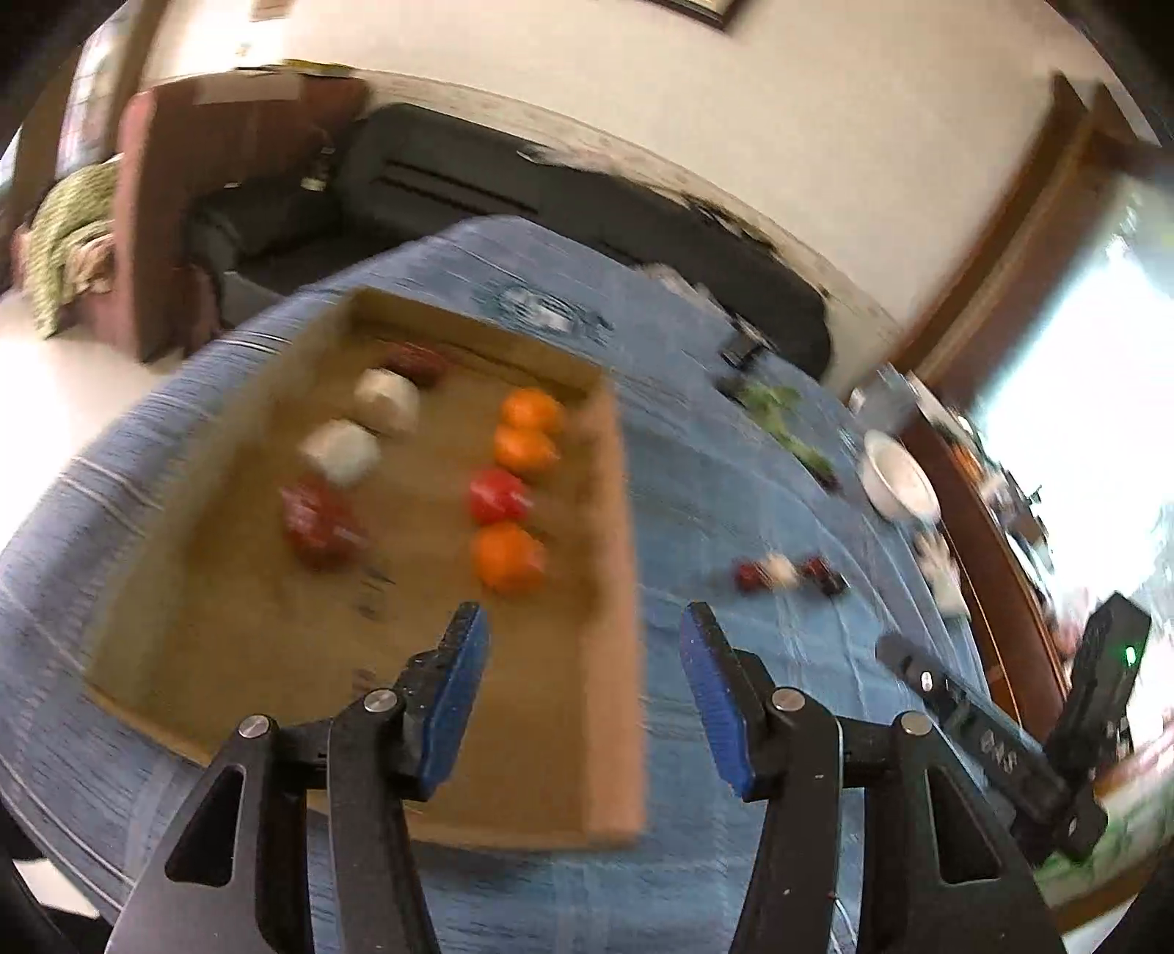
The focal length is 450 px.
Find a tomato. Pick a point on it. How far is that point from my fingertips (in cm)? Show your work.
Where the fingertips would meet: pixel (584, 611), depth ~ 13.1 cm
Tomato: pixel (499, 498), depth ~ 21.9 cm
Ahead = object depth - fingertip depth = 21.9 - 13.1 = 8.8 cm
Right of the fingertips ~ -4.2 cm
Down from the fingertips ~ -3.2 cm
Distance = sqrt(ahead**2 + right**2 + down**2) = sqrt(8.8**2 + (-4.2)**2 + (-3.2)**2) = 10.3 cm
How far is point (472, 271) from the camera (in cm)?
43.9
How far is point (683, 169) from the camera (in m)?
1.235
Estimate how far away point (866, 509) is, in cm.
50.0
